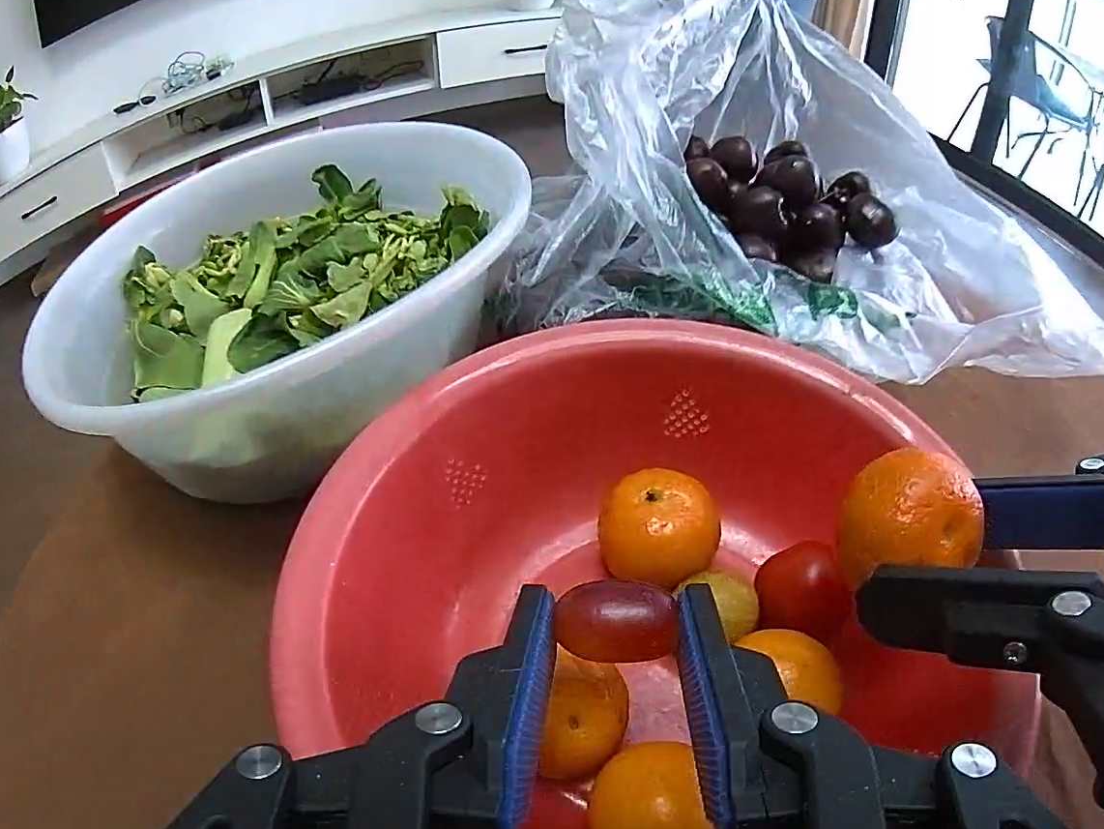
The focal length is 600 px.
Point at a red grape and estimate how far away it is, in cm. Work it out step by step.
Pixel: (617, 620)
Endpoints: (616, 579), (616, 664)
Apparent size = 664 − 579 = 85 px
Actual size ≈ 1.8 cm
Depth = focal length × actual size / apparent size = 600 × 1.8 / 85 = 12.7 cm
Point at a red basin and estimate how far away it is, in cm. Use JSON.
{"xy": [400, 512], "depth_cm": 16.0}
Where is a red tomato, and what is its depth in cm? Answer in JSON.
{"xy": [801, 589], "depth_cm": 16.9}
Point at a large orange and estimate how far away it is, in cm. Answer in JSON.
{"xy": [910, 517], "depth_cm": 11.8}
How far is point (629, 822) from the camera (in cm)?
11.8
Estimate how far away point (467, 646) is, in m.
0.172
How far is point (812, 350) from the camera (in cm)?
20.9
